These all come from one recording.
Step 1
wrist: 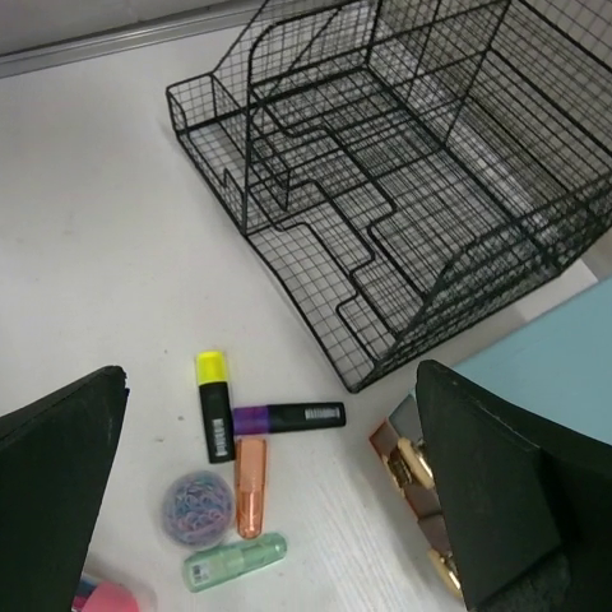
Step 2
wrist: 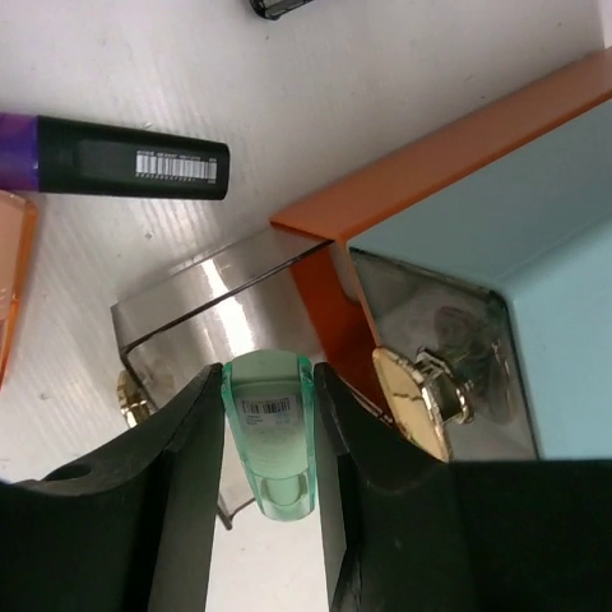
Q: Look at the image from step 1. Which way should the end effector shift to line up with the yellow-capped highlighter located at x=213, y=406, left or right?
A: left
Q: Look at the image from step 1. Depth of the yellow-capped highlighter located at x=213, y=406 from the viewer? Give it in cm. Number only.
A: 46.1
